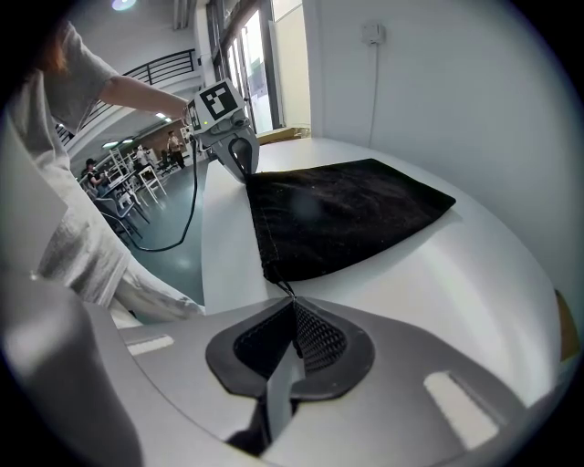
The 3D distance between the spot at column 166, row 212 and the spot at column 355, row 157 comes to 109 in.
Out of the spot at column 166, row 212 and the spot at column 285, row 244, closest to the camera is the spot at column 285, row 244.
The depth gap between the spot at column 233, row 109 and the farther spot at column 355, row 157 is 8 in.
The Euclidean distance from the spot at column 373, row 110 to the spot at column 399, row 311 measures 28 in.
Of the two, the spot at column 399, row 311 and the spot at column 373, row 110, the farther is the spot at column 373, row 110.
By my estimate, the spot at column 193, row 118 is 6 in from the camera.
